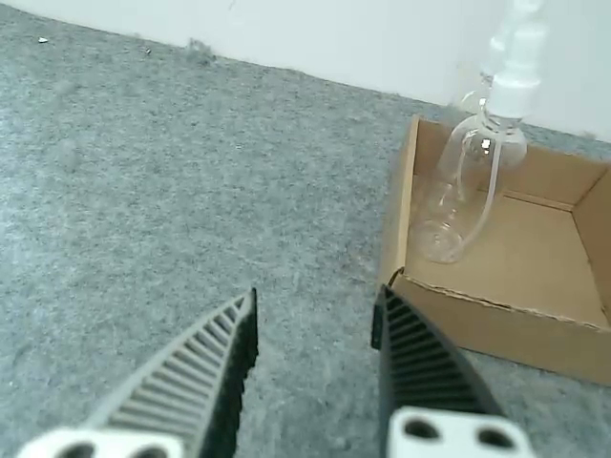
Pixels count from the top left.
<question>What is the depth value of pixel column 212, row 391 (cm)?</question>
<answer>about 8.5 centimetres</answer>
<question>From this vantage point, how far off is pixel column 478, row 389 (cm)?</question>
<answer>about 8.6 centimetres</answer>
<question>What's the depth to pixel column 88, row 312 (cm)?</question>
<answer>about 24.0 centimetres</answer>
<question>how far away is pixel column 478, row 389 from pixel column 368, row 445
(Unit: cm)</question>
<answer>about 14.2 centimetres</answer>
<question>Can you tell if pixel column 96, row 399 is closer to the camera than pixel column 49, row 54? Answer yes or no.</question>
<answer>yes</answer>
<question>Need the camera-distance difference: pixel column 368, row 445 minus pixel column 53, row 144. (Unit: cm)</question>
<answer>about -13.3 centimetres</answer>
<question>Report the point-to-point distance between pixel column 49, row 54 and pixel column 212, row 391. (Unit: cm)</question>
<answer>about 48.0 centimetres</answer>
